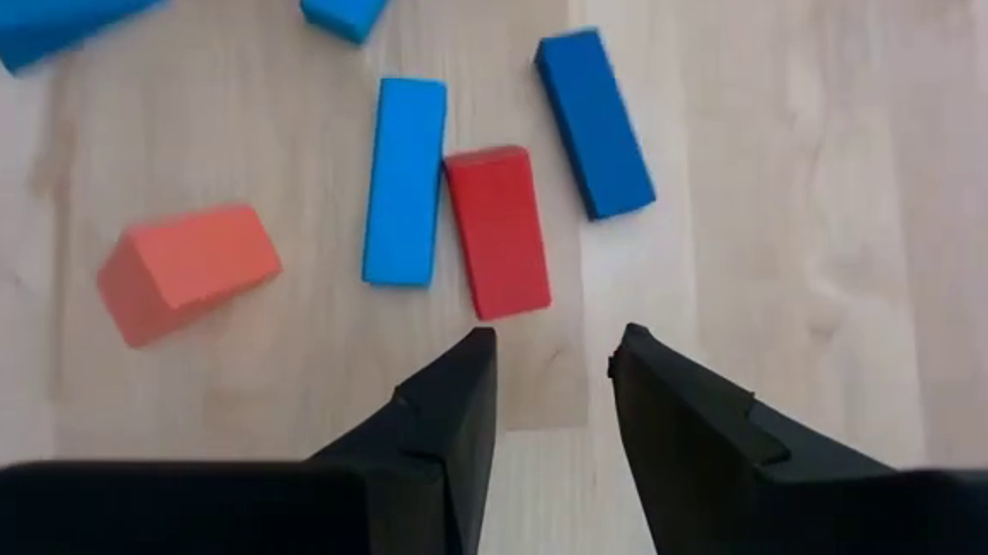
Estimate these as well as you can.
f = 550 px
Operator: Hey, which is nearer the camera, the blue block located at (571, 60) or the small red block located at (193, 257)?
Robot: The small red block.
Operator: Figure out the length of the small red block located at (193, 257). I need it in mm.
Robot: 59 millimetres.
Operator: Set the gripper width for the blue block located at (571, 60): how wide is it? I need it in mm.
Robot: 26 millimetres.
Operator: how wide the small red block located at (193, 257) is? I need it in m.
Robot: 0.033 metres.
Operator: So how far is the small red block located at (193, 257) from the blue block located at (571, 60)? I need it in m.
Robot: 0.152 metres.
